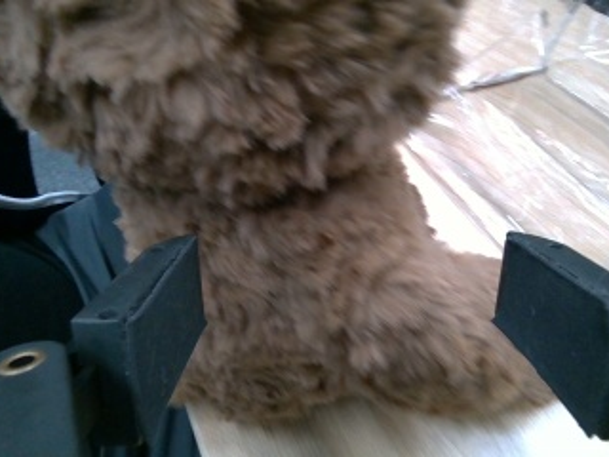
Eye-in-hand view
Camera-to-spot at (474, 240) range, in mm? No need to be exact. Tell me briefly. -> 275mm, roughly.
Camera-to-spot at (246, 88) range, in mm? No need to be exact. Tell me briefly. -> 102mm, roughly.
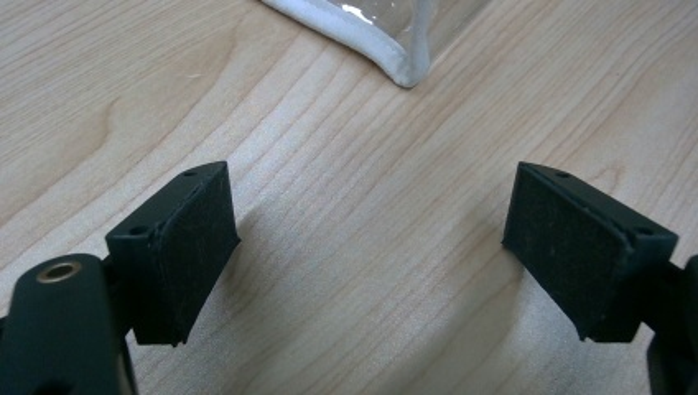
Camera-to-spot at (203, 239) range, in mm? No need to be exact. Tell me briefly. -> 78mm, roughly.
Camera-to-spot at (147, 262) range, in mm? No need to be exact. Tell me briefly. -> 62mm, roughly.
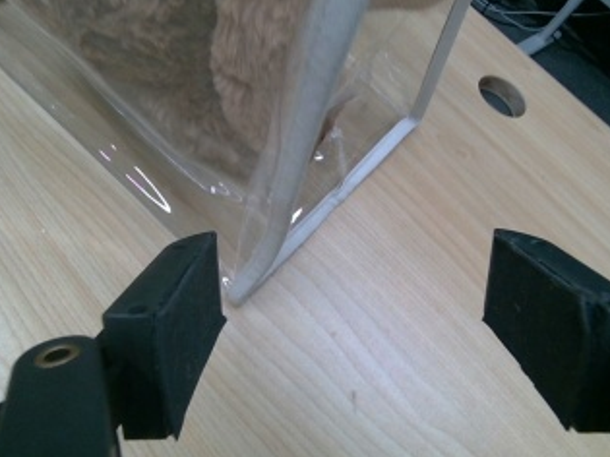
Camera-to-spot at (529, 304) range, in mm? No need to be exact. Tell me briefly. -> 81mm, roughly.
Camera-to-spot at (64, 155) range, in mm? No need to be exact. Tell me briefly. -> 233mm, roughly.
